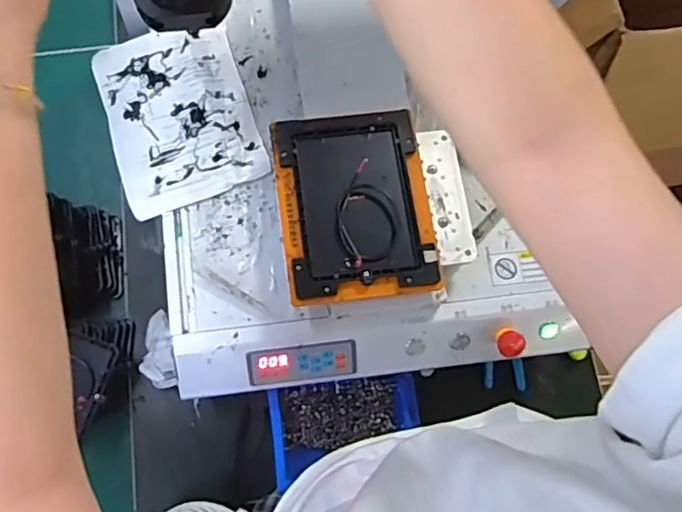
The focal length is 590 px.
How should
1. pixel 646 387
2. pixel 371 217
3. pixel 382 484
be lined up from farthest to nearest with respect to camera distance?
pixel 371 217 > pixel 382 484 > pixel 646 387

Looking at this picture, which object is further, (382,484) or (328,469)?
(328,469)

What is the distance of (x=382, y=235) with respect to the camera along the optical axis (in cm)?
60.1

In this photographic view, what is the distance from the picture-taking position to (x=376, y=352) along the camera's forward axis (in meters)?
0.655

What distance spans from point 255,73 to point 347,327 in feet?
1.059

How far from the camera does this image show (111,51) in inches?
27.67

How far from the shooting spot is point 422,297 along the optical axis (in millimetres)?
642

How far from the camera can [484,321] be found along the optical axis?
0.659 m

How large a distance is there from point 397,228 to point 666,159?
827 mm

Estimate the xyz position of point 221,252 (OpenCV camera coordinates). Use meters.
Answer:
(-0.132, -0.004, 0.641)

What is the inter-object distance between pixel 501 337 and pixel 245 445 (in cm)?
33.5

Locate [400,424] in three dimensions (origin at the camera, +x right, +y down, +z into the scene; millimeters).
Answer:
(73, 209, 751)

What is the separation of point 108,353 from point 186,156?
0.251 meters

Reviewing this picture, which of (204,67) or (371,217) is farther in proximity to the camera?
(204,67)

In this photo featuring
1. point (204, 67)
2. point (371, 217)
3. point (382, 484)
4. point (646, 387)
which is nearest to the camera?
point (646, 387)

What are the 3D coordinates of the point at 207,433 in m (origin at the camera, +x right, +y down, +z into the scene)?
(-0.169, 0.224, 0.741)

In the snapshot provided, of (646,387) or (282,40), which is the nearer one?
(646,387)

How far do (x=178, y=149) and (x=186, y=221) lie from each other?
3.40 inches

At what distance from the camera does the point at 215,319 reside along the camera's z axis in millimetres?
622

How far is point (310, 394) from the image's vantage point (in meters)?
0.756

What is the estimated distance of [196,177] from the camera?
2.160 feet

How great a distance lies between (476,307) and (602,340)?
0.368m

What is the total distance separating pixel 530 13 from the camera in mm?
276
